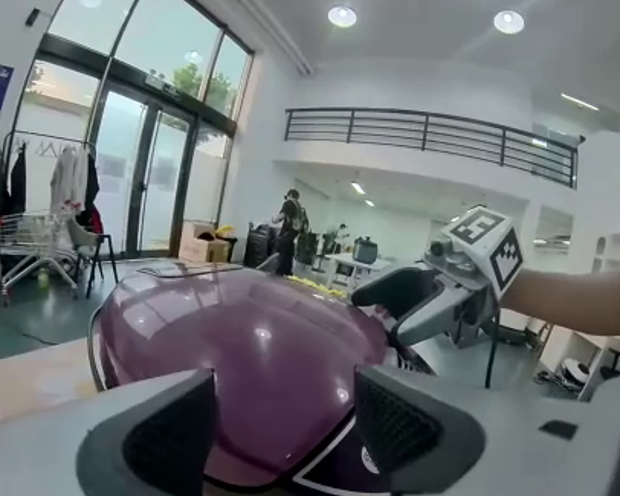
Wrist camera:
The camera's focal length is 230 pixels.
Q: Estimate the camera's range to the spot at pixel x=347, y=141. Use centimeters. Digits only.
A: 467.7
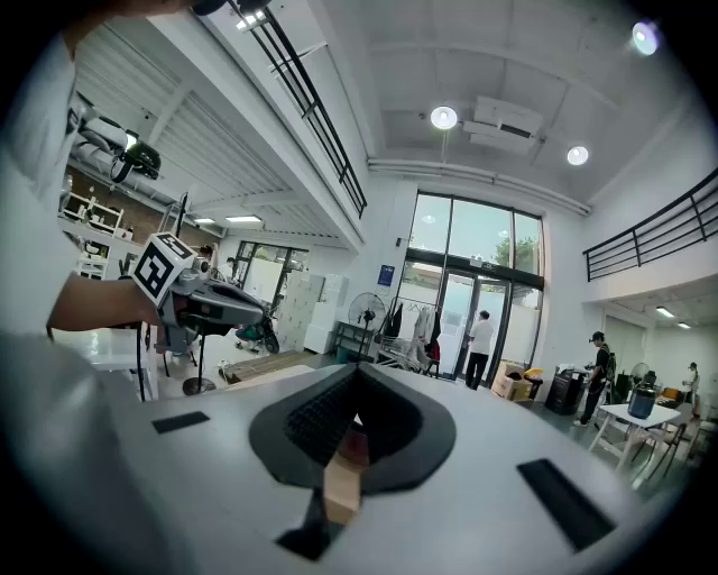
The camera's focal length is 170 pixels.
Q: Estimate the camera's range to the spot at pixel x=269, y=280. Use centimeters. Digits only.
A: 486.5
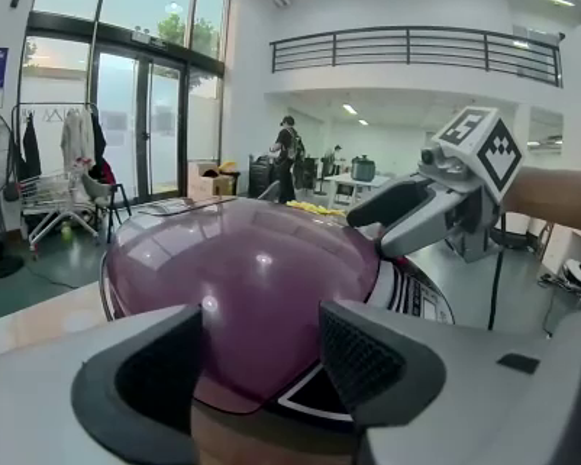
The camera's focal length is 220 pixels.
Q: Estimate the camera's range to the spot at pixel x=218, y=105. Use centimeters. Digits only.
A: 383.0
